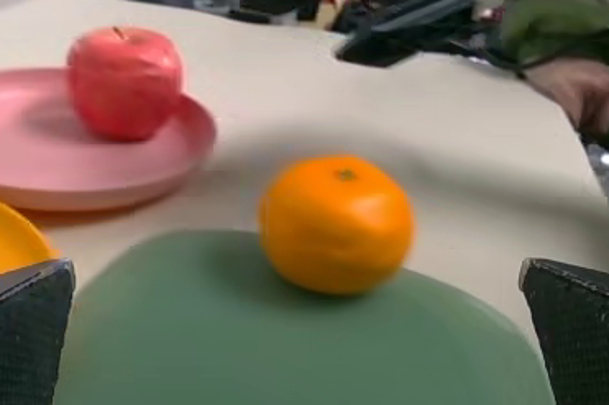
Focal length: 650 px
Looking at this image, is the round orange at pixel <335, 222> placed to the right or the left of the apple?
Right

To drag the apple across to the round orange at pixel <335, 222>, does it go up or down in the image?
Down

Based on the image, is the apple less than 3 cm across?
No

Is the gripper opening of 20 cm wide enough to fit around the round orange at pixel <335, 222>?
Yes

